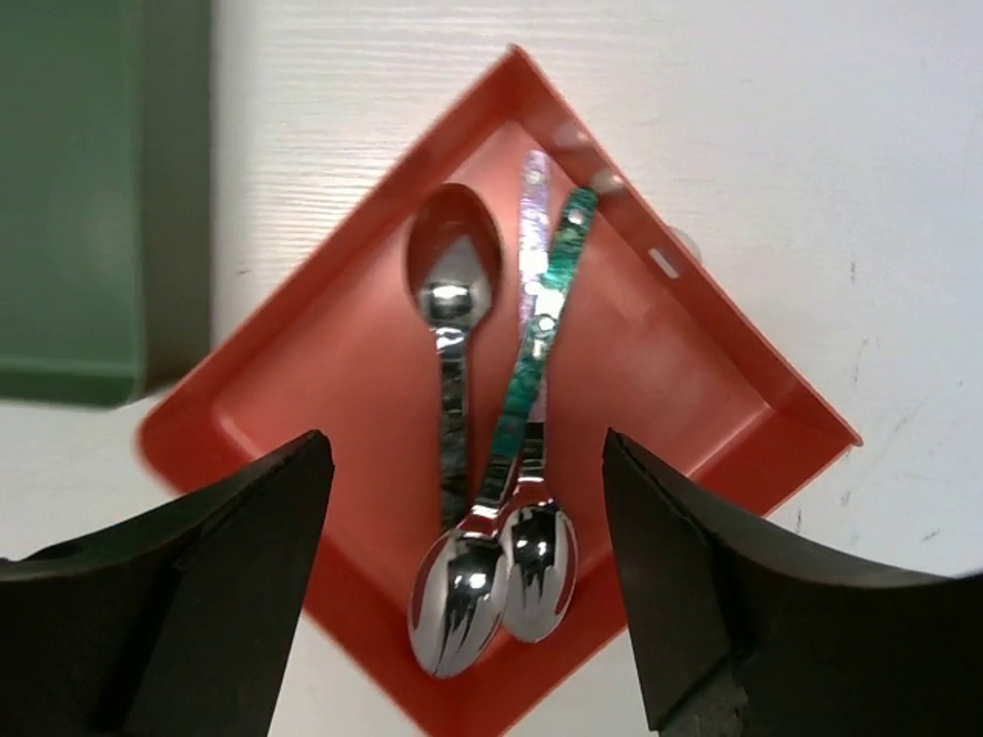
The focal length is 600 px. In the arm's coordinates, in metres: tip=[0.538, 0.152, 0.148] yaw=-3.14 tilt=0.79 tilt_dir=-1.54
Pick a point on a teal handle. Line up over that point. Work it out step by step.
Teal handle: pixel (538, 346)
Spot straight below the gripper: (485, 389)
Error right in the image ≈ 0.022 m
Error up in the image ≈ 0.020 m
Image right, in the arm's axes = (cos(yaw), sin(yaw)) = (cos(-3.14), sin(-3.14)) = (-1.000, -0.002)
Image up, in the arm's axes = (-sin(yaw), cos(yaw)) = (0.002, -1.000)
Move = error right × image right + error up × image up = 0.022 × (-1.000, -0.002) + 0.020 × (0.002, -1.000) = (-0.022, -0.020) m
Goal = tip + move = (0.538, 0.152) + (-0.022, -0.020) = (0.516, 0.132) m
Length of the move = √((-0.022)² + (-0.020)²) = 0.030 m
Lined up already (within 0.02 m)? 0.030 ≥ 0.02, so no
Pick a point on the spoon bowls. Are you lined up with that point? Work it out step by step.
Spoon bowls: pixel (469, 599)
Spot straight below the gripper: (485, 389)
Error right in the image ≈ -0.004 m
Error up in the image ≈ -0.078 m
Image right, in the arm's axes = (cos(yaw), sin(yaw)) = (cos(-3.14), sin(-3.14)) = (-1.000, -0.002)
Image up, in the arm's axes = (-sin(yaw), cos(yaw)) = (0.002, -1.000)
Move = error right × image right + error up × image up = -0.004 × (-1.000, -0.002) + (-0.078) × (0.002, -1.000) = (0.004, 0.078) m
Goal = tip + move = (0.538, 0.152) + (0.004, 0.078) = (0.542, 0.230) m
Length of the move = √(0.004² + 0.078²) = 0.078 m
Lined up (within 0.02 m)? 0.078 ≥ 0.02, so no
